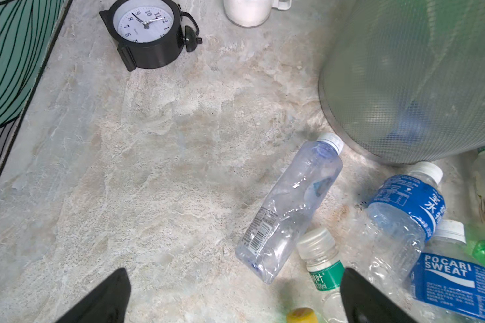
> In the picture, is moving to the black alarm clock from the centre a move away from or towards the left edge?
towards
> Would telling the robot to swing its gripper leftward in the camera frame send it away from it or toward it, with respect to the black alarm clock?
toward it
